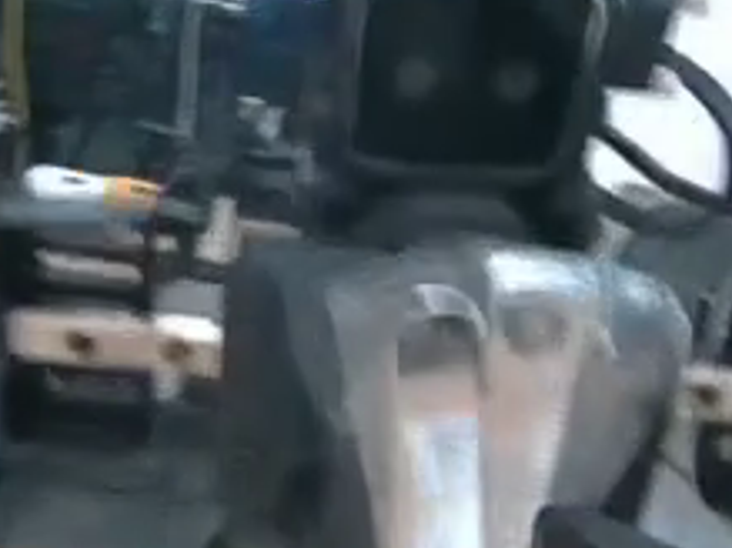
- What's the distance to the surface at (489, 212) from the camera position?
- 227mm
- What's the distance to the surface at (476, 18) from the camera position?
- 203mm
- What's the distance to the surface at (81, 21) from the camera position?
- 4267mm
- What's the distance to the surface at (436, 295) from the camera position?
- 130mm
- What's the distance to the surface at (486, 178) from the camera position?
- 224mm
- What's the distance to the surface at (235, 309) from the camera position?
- 195mm
